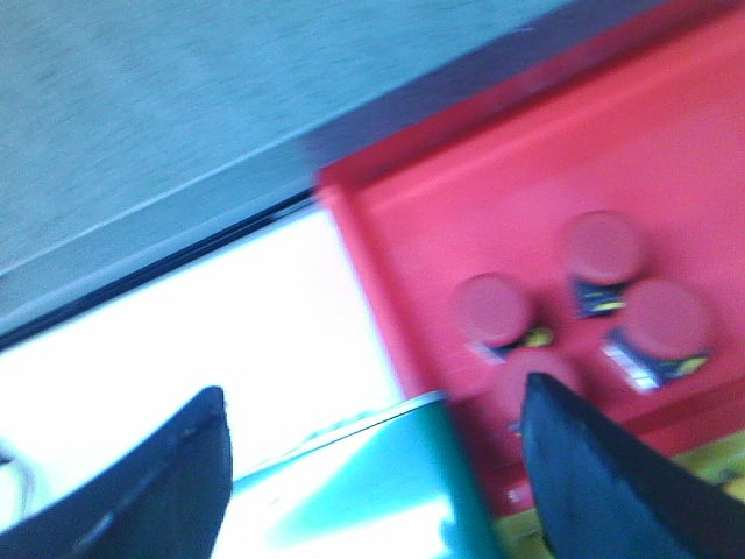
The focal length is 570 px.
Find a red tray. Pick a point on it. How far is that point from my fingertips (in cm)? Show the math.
Where the fingertips would meet: pixel (383, 423), depth ~ 11.7 cm
Red tray: pixel (640, 139), depth ~ 36.5 cm
Ahead = object depth - fingertip depth = 36.5 - 11.7 = 24.8 cm
Right of the fingertips ~ 16.9 cm
Down from the fingertips ~ -11.2 cm
Total distance = sqrt(ahead**2 + right**2 + down**2) = sqrt(24.8**2 + 16.9**2 + (-11.2)**2) = 32.0 cm
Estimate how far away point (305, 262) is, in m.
0.409
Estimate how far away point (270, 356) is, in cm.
39.3
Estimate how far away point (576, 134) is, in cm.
37.8
